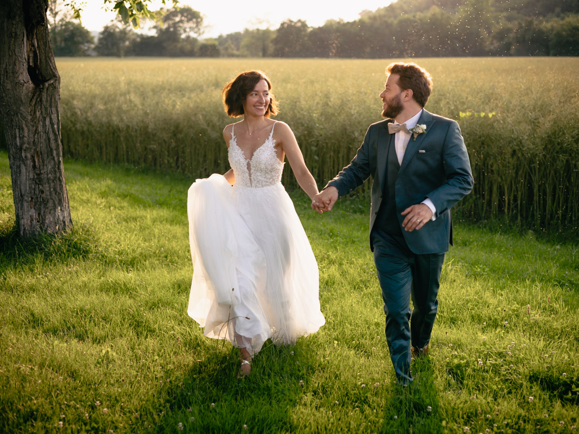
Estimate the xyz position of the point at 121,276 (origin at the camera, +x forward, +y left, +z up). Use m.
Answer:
(5.32, 1.97, -0.70)

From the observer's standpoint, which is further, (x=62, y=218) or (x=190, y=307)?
(x=62, y=218)

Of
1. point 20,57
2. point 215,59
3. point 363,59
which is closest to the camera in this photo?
point 20,57

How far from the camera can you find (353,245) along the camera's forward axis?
6.93 meters

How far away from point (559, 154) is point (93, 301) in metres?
7.31

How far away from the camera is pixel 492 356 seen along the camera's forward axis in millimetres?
3821

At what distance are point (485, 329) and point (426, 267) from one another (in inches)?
57.0

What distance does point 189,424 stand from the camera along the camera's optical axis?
2981 millimetres

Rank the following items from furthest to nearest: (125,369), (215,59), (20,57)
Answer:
1. (215,59)
2. (20,57)
3. (125,369)

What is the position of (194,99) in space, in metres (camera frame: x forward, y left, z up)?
(12.88, 2.68, 3.33)

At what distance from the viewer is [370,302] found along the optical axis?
16.1ft

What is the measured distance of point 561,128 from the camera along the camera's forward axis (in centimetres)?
769

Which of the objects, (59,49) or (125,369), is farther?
(59,49)

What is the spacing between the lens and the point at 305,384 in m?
3.48

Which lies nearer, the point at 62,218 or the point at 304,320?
the point at 304,320

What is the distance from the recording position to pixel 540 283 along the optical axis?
17.6 ft

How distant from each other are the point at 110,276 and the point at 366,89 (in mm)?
9135

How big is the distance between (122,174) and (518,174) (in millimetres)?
9062

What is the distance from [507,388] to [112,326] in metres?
3.40

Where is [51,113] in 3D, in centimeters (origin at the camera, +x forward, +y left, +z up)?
(596, 312, 136)

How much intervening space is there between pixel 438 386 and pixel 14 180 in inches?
221

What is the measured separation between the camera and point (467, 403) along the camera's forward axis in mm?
3251

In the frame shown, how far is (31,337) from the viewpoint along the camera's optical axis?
13.1 ft
